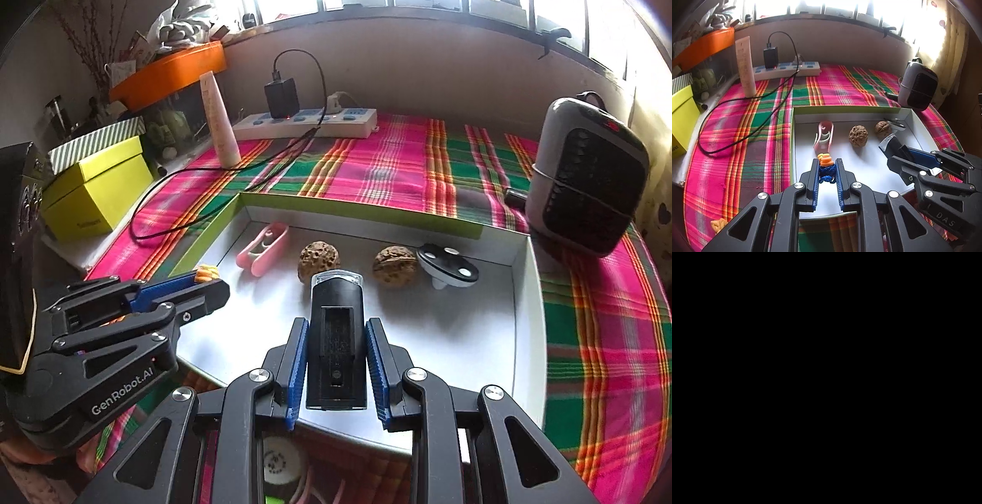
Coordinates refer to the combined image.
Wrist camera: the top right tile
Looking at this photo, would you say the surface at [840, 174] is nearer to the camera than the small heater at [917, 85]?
Yep.

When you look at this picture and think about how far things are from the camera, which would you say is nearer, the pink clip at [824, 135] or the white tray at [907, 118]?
The pink clip.

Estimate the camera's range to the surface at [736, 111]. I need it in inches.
7.9 in.

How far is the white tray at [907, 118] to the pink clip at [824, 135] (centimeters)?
19.7 cm.

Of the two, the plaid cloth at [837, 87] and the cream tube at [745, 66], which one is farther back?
The plaid cloth.

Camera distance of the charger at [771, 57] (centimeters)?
28.1 cm.

